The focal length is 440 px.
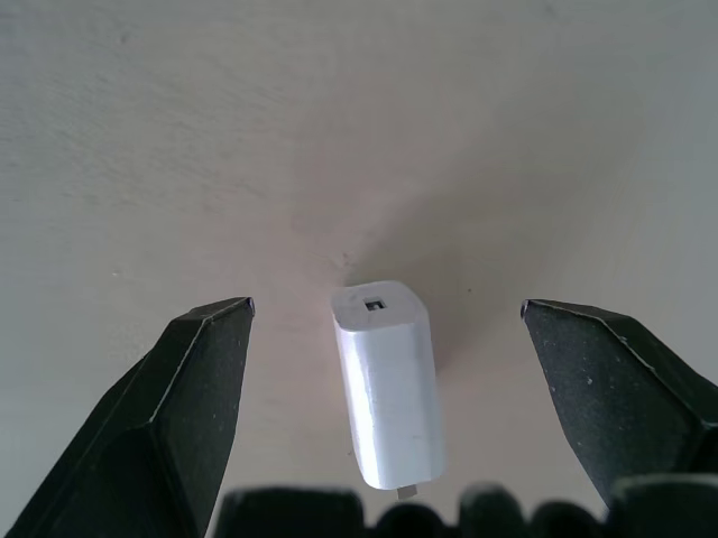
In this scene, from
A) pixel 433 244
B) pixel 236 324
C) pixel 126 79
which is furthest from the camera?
pixel 433 244

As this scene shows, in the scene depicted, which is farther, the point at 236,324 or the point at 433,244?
the point at 433,244

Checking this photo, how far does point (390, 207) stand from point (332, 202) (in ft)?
0.06

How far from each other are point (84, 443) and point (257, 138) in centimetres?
9.5

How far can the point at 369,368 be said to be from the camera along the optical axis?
4.70 inches

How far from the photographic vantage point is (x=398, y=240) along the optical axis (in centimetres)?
14.6

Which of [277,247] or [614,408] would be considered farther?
[277,247]

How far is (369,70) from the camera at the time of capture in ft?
0.43

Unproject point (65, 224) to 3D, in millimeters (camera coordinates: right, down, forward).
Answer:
(-83, -13, 127)

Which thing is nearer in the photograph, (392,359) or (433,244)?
(392,359)

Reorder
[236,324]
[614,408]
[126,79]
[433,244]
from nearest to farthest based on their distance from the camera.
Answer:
[614,408] < [236,324] < [126,79] < [433,244]

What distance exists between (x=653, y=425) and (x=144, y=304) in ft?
0.43

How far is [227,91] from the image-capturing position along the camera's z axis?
0.410ft

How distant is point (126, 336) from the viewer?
0.14m

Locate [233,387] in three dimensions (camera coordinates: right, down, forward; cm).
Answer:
(-2.5, 2.5, 9.2)

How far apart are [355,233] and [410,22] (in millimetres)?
65

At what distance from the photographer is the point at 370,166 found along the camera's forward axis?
0.454 feet

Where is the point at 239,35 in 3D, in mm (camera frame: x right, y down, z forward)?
(-31, -64, 121)

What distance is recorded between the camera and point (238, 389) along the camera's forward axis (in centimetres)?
9.6

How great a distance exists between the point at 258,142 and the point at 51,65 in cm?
5.6

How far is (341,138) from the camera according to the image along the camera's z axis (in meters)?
0.13

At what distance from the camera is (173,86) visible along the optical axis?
0.12 meters
